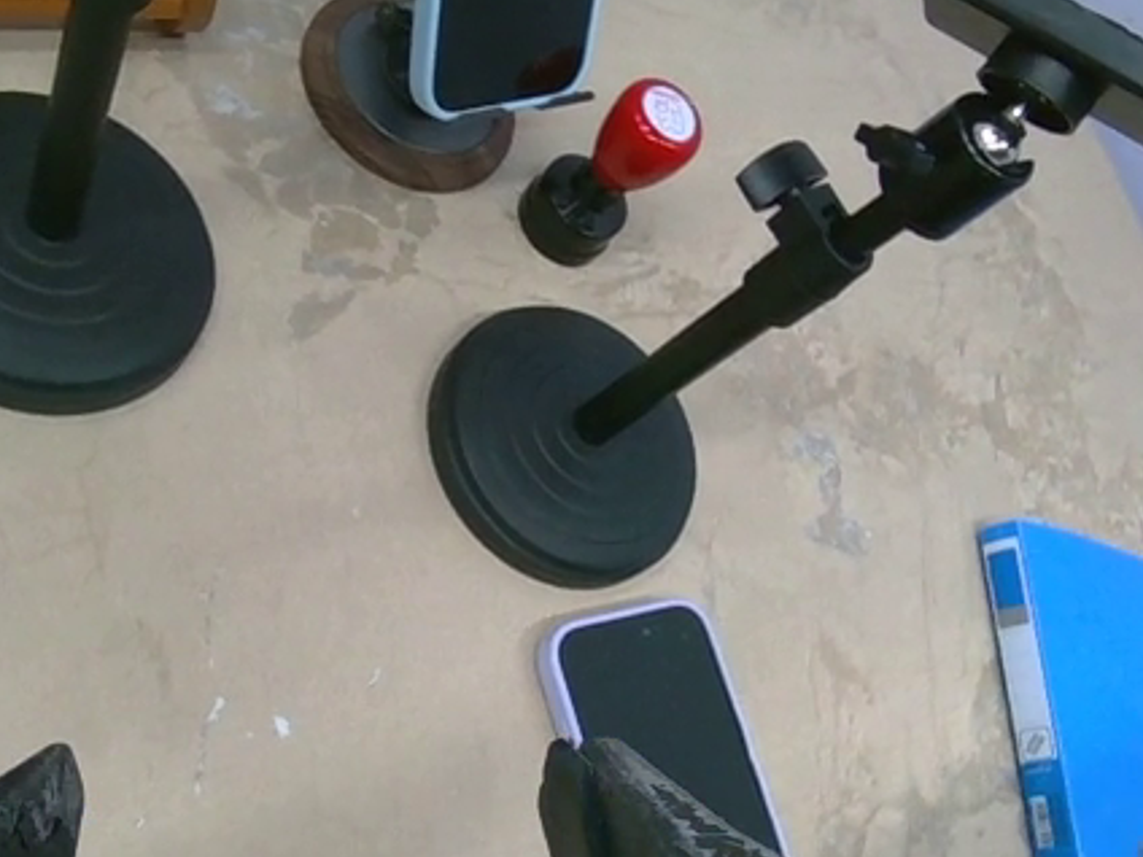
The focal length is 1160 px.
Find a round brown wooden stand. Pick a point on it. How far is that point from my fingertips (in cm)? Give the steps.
Where the fingertips would meet: at (339, 768), depth: about 14.8 cm
Round brown wooden stand: at (435, 154), depth: about 45.4 cm
Ahead = object depth - fingertip depth = 45.4 - 14.8 = 30.6 cm
Right of the fingertips: about 2.2 cm
Down from the fingertips: about -18.9 cm
Distance = sqrt(ahead^2 + right^2 + down^2) = sqrt(30.6^2 + 2.2^2 + (-18.9)^2) = 36.0 cm
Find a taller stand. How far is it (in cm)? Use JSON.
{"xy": [562, 437], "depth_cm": 42.7}
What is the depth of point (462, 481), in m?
0.41
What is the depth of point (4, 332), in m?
0.35
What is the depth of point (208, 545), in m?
0.38
